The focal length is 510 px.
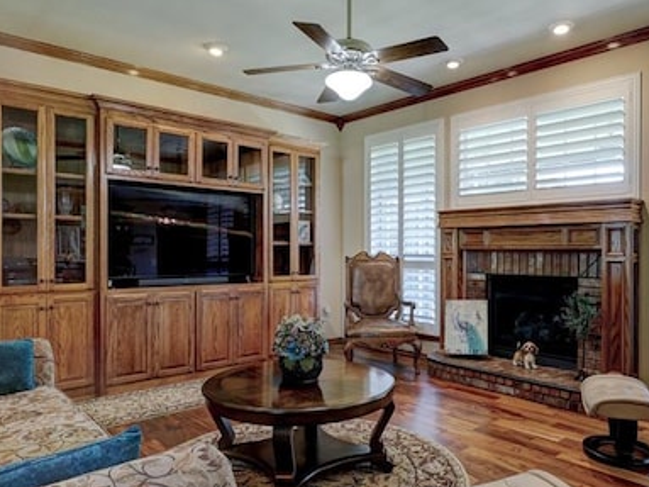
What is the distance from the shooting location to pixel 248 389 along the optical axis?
2.73 metres

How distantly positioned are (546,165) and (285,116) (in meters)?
3.17

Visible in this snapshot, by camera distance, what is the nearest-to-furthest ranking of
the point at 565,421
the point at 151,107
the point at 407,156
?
the point at 565,421 → the point at 151,107 → the point at 407,156

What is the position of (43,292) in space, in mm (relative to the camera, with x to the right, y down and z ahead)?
(-2173, 385, 4181)

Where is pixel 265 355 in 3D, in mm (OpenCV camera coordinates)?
(-596, 1157, 5344)

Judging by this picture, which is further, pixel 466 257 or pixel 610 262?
pixel 466 257

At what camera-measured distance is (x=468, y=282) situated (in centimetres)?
504

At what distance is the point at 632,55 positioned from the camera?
3975 mm

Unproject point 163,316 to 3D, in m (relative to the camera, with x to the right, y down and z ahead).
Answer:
(-1.43, 0.66, 4.74)

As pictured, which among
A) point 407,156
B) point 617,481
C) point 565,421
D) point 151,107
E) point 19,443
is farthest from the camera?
point 407,156

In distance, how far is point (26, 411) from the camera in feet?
8.47

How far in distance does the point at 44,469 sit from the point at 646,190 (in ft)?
13.9

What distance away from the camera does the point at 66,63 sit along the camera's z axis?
15.5 feet

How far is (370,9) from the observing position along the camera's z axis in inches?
143

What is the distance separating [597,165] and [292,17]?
2.76 m

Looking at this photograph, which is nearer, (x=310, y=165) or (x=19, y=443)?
(x=19, y=443)

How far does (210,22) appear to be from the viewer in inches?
157

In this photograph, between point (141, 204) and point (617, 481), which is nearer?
point (617, 481)

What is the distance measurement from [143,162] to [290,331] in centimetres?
263

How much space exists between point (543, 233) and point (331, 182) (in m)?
3.04

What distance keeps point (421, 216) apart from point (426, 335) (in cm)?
132

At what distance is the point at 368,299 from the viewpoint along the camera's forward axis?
18.1ft

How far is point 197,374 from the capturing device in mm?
4910
